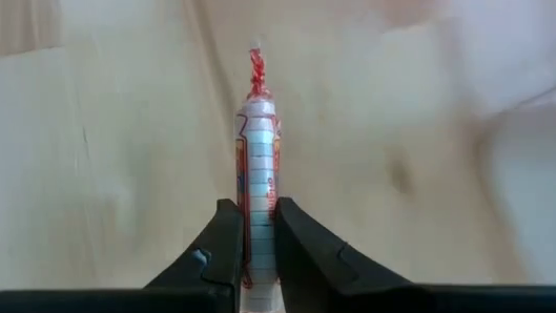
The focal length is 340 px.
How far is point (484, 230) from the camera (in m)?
0.161
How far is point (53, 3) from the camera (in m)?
0.133
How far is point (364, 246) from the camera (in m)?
0.151
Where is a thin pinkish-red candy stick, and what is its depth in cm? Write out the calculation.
Location: (255, 211)
Endpoints: (238, 199), (276, 199)
Apparent size = 276 − 238 = 38 px
True size ≈ 1.1 cm
Depth = focal length × true size ÷ apparent size = 340 × 1.1 ÷ 38 = 9.8 cm
